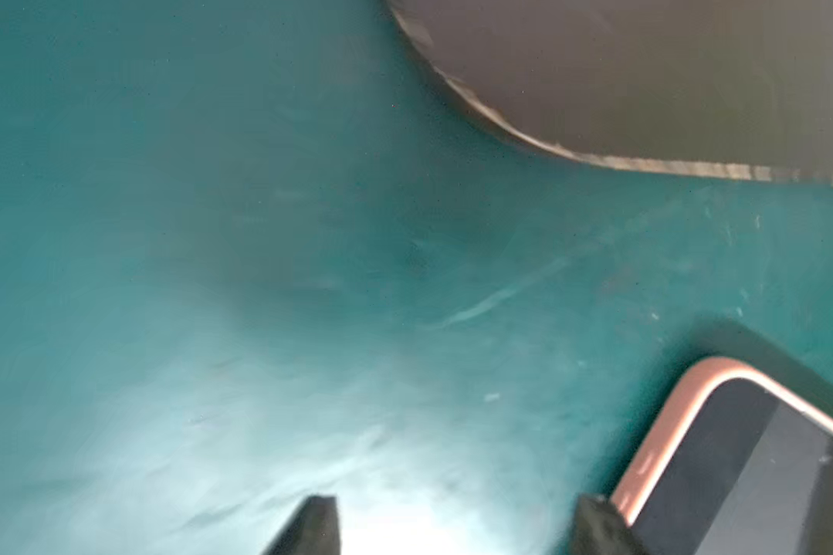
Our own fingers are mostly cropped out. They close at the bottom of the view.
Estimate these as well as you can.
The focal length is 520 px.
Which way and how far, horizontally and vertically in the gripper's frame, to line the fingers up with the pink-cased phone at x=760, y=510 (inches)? right 3.3 inches and down 1.6 inches
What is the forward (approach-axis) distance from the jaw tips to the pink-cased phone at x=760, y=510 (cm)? 3.4 centimeters
